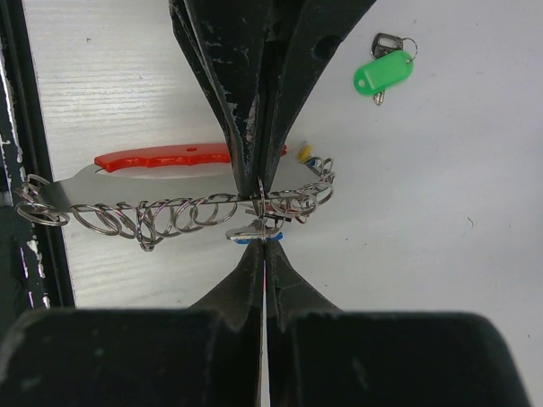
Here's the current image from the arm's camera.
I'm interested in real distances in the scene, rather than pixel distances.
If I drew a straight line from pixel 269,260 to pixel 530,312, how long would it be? around 31.3 centimeters
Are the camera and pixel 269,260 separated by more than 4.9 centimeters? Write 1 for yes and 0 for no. 1
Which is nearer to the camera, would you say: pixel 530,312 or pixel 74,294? pixel 74,294
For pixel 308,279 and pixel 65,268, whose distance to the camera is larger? pixel 308,279
